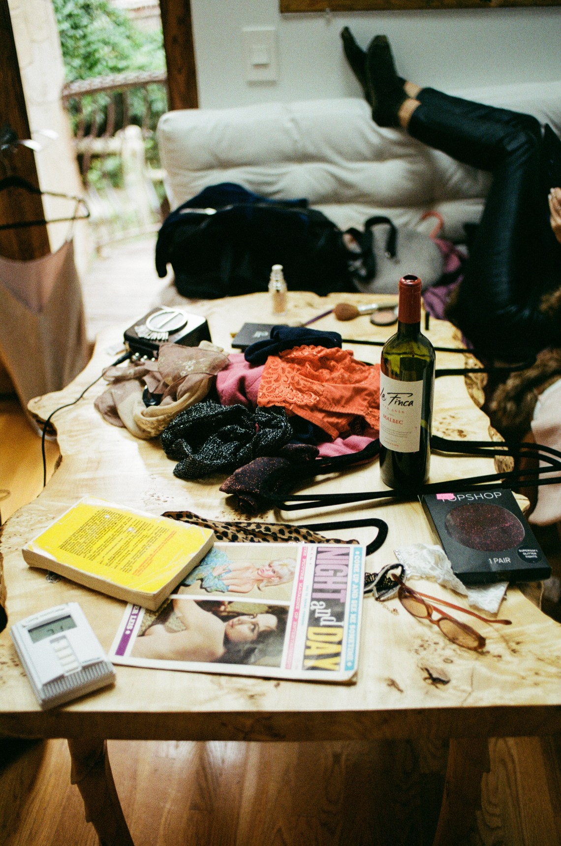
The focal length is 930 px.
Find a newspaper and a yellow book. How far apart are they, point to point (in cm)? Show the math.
Newspaper: pixel (256, 614), depth ≈ 107.0 cm
Yellow book: pixel (120, 550), depth ≈ 114.5 cm
Offset across the image ≈ 18.0 cm
Depth offset = 114.5 − 107.0 = 7.5 cm
Straight-line distance = √(offset across the image² + depth offset²) = √(18.0² + 7.5²) = 19.5 cm
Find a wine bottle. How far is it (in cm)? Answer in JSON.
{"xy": [405, 396], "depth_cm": 117.0}
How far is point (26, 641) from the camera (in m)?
1.032
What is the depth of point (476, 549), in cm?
113.6
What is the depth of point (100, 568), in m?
1.121
